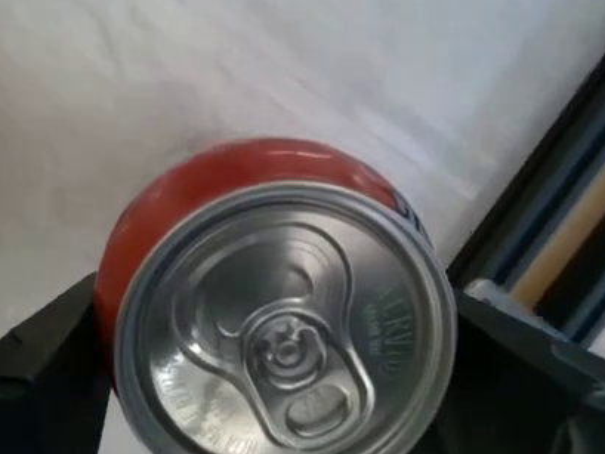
Operator: Give the depth of the black frame rail at 590,172 relative to the camera. Answer in a sentence.
Robot: The camera is 24.2 centimeters from the black frame rail at 590,172.
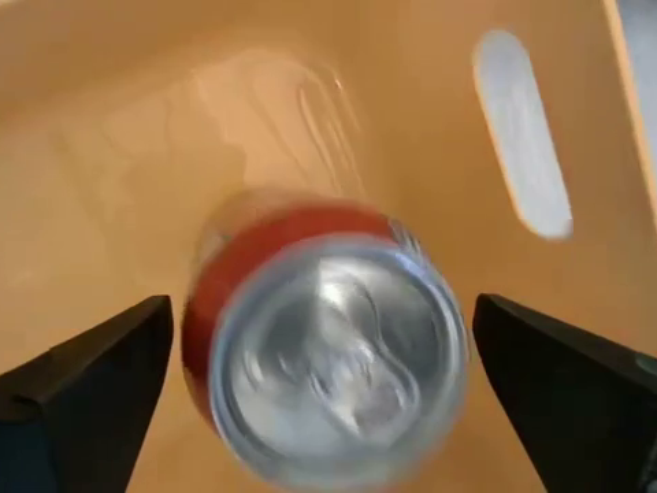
Operator: Give the depth of the red can at 322,348 relative to the camera. Answer in a sentence.
Robot: The camera is 9.5 centimeters from the red can at 322,348.
